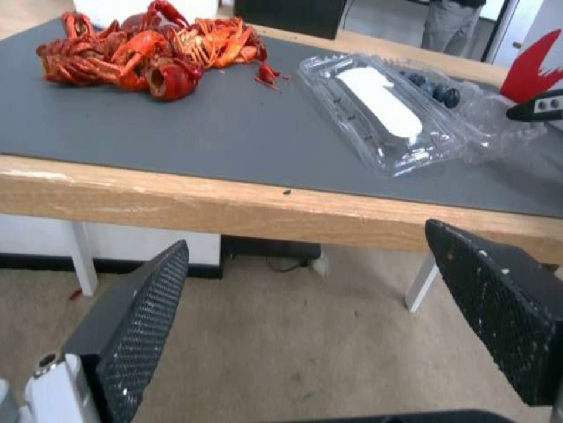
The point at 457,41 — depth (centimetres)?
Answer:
205cm
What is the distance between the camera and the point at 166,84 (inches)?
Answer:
10in
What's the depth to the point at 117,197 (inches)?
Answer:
7in
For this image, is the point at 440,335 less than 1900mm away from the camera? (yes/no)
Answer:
yes
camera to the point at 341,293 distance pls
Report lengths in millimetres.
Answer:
1191mm
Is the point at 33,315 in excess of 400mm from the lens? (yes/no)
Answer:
yes
